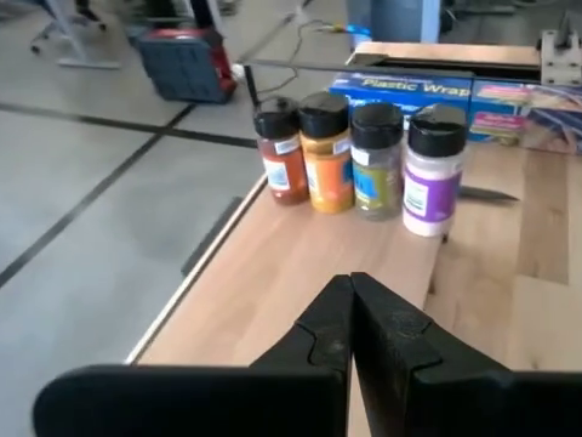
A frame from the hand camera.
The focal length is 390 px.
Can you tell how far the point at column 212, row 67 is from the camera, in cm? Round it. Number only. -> 213
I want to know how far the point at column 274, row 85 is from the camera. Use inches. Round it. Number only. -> 93
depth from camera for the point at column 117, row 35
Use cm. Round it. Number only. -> 351
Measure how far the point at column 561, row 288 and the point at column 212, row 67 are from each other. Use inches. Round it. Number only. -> 83
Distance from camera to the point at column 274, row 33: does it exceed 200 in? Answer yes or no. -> no
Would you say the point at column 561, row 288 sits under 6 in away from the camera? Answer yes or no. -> no
